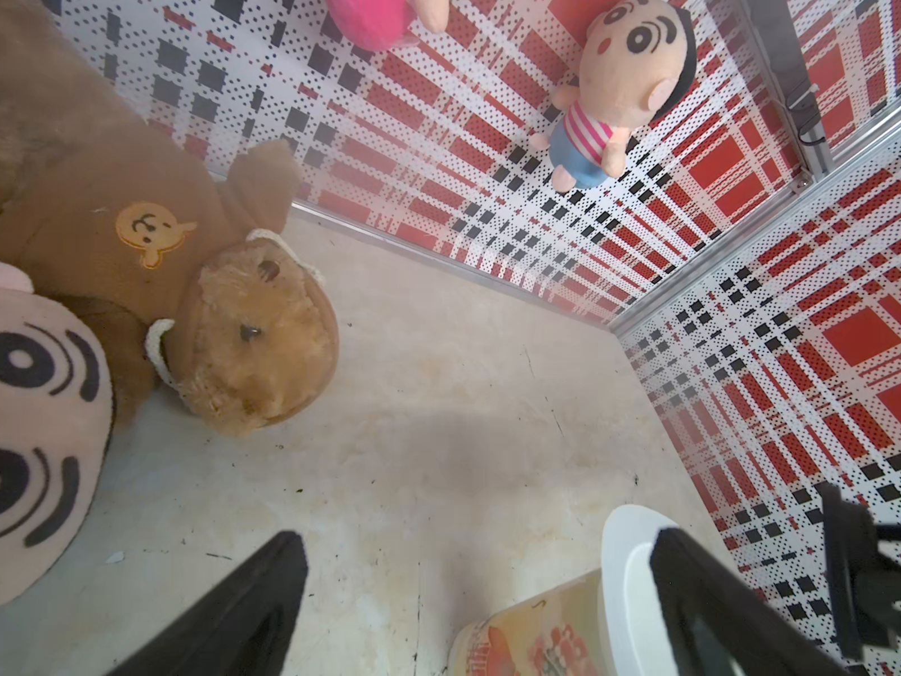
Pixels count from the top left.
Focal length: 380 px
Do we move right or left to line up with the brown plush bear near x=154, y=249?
left
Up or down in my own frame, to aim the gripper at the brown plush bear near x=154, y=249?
up
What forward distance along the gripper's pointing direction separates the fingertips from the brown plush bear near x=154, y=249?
0.163 m
